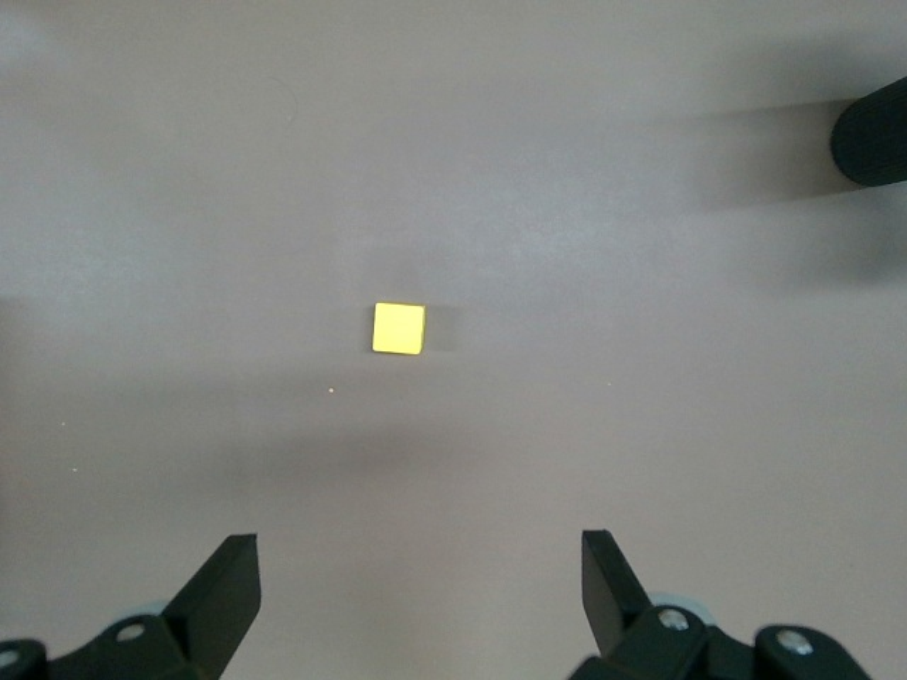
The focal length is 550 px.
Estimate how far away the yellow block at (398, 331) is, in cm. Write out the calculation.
Real size ≈ 4.9 cm
Endpoints: (396, 353), (401, 304)
Size in pixels = √((401 − 396)² + (353 − 304)²) = 49 px
Depth = focal length × real size / size in pixels = 550 × 4.9 / 49 = 55.0 cm
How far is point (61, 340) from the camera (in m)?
0.614
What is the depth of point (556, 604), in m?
0.639
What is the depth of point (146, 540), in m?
0.637
